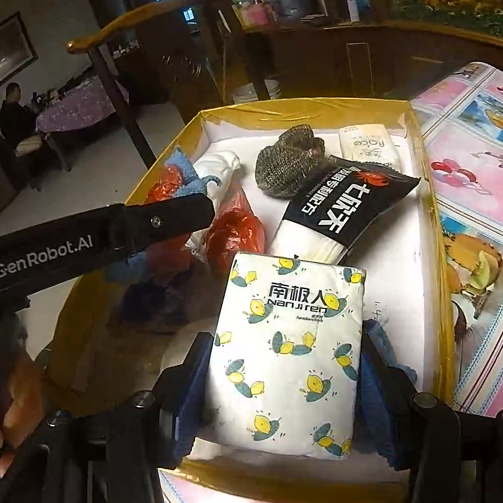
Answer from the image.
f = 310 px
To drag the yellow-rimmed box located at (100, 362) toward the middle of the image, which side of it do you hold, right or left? right
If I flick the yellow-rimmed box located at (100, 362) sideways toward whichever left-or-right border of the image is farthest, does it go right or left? right
